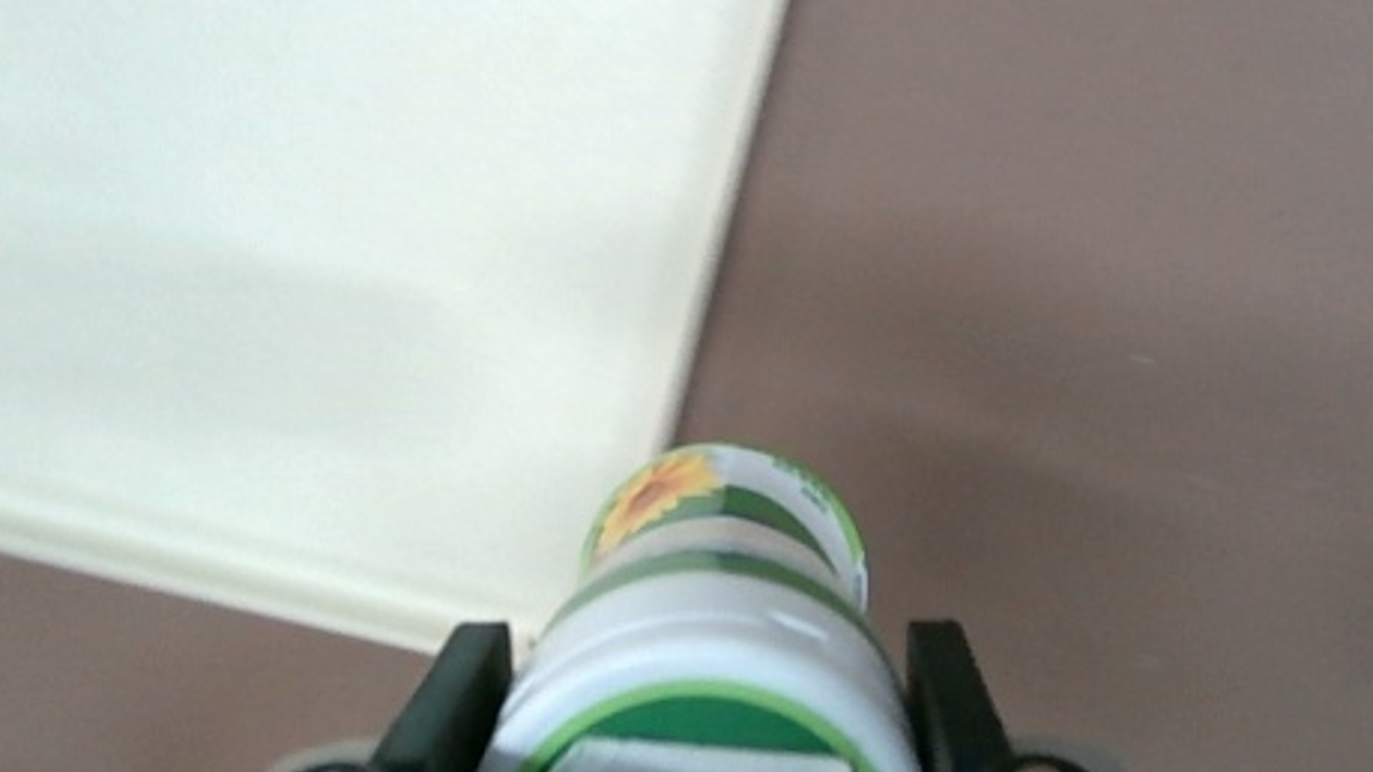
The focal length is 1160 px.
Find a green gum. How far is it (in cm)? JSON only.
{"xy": [704, 746], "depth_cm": 12.3}
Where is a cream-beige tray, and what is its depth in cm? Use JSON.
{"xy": [234, 145], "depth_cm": 33.3}
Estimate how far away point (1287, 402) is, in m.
0.358
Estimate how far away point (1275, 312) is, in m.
0.351
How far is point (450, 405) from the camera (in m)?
0.353
